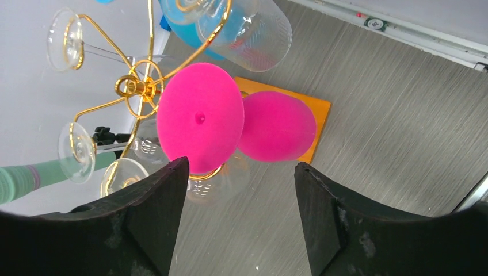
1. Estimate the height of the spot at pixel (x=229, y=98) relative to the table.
13.5 in
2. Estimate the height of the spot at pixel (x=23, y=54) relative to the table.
10.7 in
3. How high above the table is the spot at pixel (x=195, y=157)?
13.5 in
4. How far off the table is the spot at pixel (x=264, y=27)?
11.3 in
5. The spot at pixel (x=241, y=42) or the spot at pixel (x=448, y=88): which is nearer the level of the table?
The spot at pixel (x=448, y=88)
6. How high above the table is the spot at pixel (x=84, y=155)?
12.9 in
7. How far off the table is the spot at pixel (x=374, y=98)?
0.0 in
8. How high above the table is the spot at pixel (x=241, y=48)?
11.5 in
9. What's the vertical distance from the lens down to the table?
18.8 in
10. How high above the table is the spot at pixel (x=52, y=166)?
12.1 in
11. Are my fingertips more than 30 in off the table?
No
